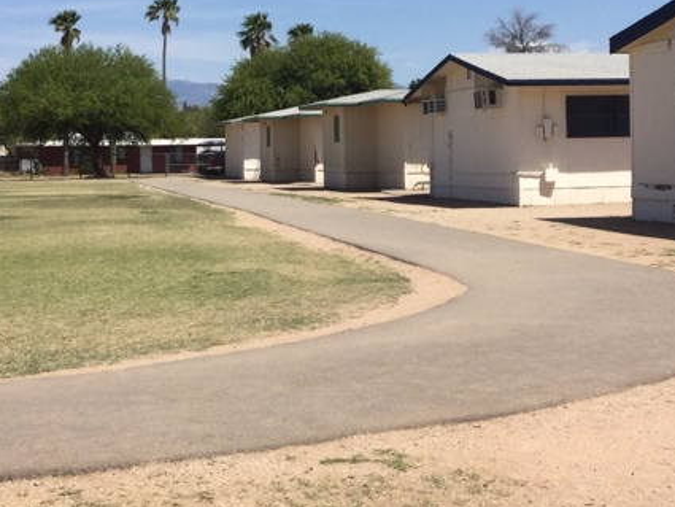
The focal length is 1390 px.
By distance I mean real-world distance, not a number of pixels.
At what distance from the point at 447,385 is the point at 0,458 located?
3204 millimetres

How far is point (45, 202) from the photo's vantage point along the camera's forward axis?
149ft

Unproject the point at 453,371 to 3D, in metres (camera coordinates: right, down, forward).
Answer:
(0.82, 0.83, 9.88)

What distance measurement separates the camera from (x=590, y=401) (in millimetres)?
8766

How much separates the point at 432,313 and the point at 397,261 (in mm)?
6378

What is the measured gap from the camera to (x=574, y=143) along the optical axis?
1313 inches

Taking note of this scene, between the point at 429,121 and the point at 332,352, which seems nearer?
the point at 332,352

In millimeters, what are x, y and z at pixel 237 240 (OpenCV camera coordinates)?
(-1757, -224, 24444)

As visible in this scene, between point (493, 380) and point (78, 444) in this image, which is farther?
point (493, 380)

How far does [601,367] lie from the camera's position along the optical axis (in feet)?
32.5

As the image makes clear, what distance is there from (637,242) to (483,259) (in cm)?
386

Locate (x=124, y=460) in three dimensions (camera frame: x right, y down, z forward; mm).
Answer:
(-1113, 1080, 7298)

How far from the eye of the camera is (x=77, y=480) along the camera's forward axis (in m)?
6.94

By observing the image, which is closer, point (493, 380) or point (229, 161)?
point (493, 380)

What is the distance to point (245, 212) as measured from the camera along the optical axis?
35.4 meters

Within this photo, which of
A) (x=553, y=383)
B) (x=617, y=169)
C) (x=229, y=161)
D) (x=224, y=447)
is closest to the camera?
(x=224, y=447)

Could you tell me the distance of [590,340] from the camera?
36.7 feet

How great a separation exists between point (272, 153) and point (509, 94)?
31528 mm

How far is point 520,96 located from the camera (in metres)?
32.8

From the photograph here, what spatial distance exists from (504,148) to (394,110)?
14.5 meters

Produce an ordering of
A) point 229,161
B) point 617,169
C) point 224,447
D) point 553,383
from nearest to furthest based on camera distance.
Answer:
1. point 224,447
2. point 553,383
3. point 617,169
4. point 229,161

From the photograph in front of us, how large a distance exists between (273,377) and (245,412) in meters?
1.22

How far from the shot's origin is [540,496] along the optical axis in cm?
651
